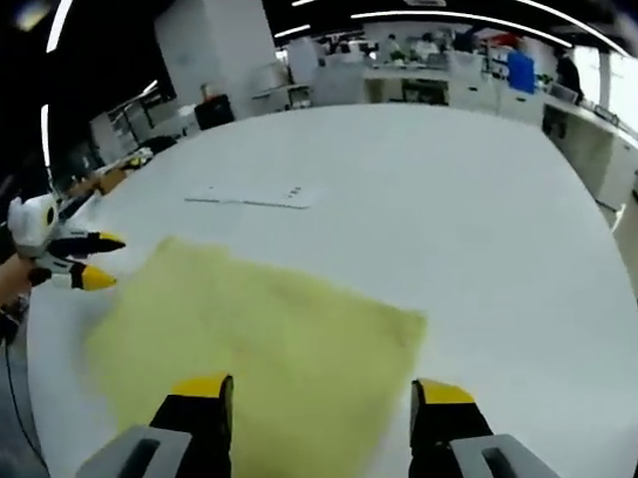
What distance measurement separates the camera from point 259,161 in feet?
1.647

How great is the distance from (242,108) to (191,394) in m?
2.943

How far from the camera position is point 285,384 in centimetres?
15.0

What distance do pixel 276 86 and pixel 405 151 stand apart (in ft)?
7.686

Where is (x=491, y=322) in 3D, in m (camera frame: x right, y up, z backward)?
(0.136, -0.062, -0.153)

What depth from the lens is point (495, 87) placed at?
128.1 centimetres

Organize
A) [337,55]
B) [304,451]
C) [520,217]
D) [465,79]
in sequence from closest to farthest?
[304,451]
[520,217]
[465,79]
[337,55]

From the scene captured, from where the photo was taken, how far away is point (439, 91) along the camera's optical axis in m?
3.263

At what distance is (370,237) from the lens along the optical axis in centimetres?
25.3

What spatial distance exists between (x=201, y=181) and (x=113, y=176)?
35.11 inches

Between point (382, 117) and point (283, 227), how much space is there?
18.94 inches

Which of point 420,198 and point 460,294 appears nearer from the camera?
point 460,294

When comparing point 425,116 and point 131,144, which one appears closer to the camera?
point 425,116

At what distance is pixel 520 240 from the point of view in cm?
20.5

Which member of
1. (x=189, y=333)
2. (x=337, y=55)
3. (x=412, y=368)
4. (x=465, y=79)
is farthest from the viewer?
(x=337, y=55)

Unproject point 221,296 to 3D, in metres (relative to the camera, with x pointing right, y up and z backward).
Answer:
(-0.097, -0.056, -0.227)

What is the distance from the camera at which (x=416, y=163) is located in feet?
1.188

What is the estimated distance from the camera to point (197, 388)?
0.262 feet

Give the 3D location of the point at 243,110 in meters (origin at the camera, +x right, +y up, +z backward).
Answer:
(-0.839, 1.475, -2.463)

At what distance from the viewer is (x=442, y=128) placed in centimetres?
48.4

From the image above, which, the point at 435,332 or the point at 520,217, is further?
the point at 520,217

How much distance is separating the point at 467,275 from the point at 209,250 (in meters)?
0.291

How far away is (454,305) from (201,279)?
0.255 metres
